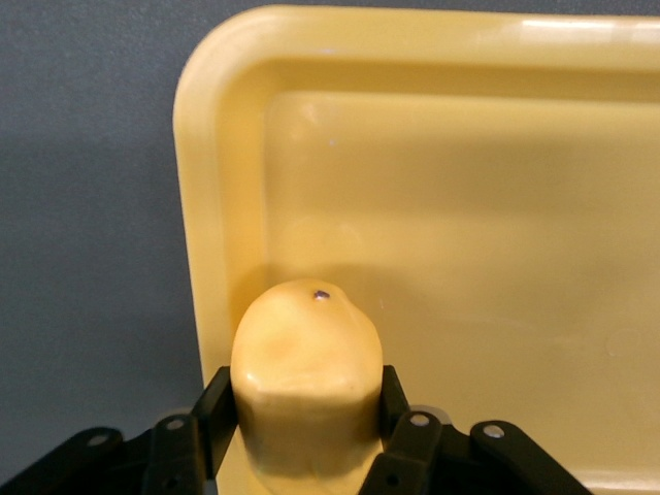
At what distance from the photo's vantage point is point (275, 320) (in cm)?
13.6

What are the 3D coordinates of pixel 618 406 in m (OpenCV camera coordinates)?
(0.150, 0.082, 0.209)

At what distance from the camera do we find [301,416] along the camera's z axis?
128mm

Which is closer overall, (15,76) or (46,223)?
(15,76)

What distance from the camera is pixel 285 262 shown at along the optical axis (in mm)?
177

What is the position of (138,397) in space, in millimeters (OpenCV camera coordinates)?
(-105, 79, 214)

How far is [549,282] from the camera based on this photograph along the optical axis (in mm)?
182

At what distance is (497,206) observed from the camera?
0.555 feet

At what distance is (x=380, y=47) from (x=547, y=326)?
0.487 feet

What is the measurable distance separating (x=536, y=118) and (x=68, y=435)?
0.943 ft

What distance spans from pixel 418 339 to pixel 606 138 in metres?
0.117

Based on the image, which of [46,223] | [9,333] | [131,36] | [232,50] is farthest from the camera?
[9,333]

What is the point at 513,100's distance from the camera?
153mm

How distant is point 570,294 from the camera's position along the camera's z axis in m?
0.184

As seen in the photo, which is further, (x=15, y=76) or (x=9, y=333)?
(x=9, y=333)

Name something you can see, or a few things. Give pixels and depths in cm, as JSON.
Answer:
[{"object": "potato", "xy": [306, 366], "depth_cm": 12.8}, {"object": "yellow-orange tray", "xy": [464, 237], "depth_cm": 17.4}]

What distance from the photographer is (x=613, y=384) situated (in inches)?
8.01

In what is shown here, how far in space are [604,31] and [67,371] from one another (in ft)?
0.904
